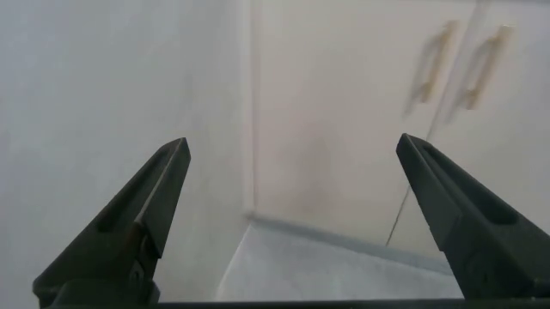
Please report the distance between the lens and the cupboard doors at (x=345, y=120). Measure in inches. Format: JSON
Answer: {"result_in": 24.5}
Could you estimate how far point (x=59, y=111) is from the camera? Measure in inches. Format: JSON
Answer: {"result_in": 10.6}
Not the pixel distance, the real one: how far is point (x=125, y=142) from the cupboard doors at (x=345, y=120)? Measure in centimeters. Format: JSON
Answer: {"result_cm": 44.1}
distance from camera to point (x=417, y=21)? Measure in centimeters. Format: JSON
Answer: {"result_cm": 48.6}
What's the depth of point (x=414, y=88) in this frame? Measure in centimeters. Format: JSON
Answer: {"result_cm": 55.0}
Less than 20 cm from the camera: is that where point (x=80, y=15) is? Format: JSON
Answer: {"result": false}
